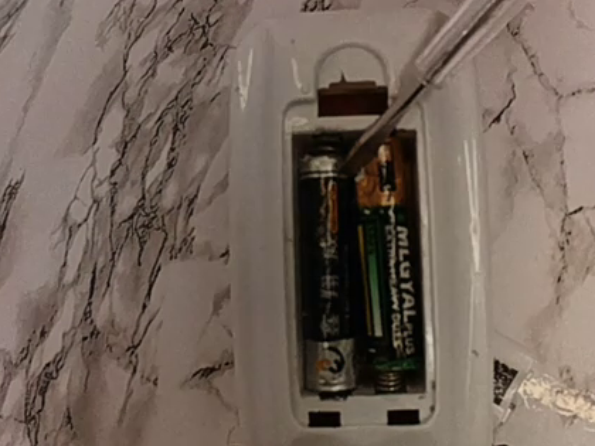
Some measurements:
Work out how far the point at (118, 283) is from the camera's viewpoint. Answer in cm. Leave out the unit.
17
Find the depth of the point at (529, 401). Answer in cm. Leave out the unit.
11
So how far away from us is the point at (129, 292) in this picture (cm)? Leave out the unit.
16
what is distance of the point at (284, 310) to the camera
Answer in cm. Leave out the unit.
8
Which has more distance from the camera: the point at (173, 217) or the point at (386, 402)?
point at (173, 217)
